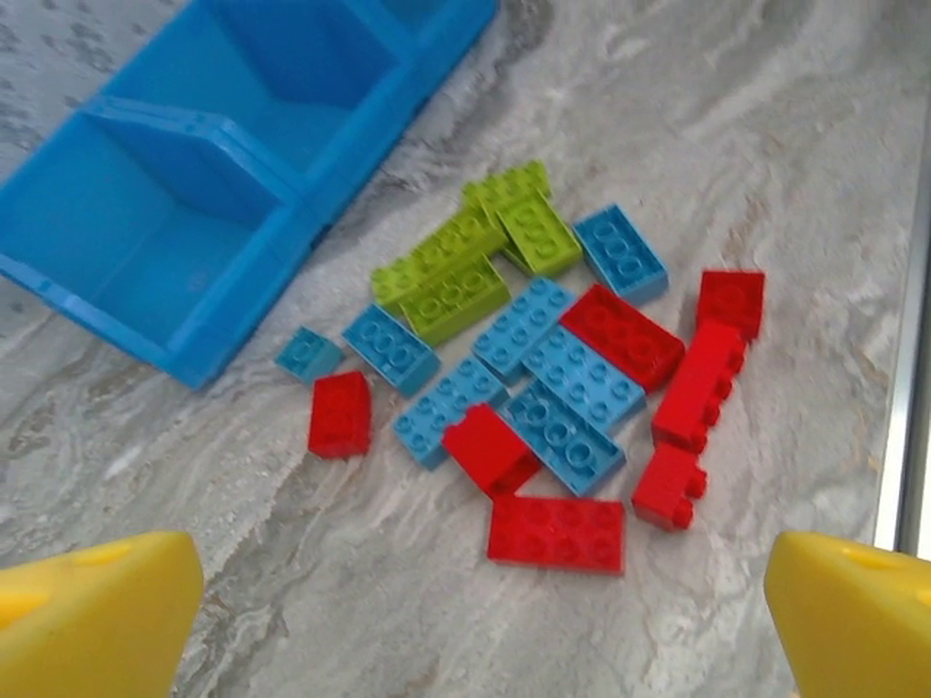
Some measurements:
Q1. The hollow-side-up light blue brick seen at [626, 262] — left of the gripper or not?
A1. nope

Q2. Along the approach vector, what's the offset from the TCP to the hollow-side-up light blue brick seen at [626, 262]? No need to be exact.
A2. around 25 centimetres

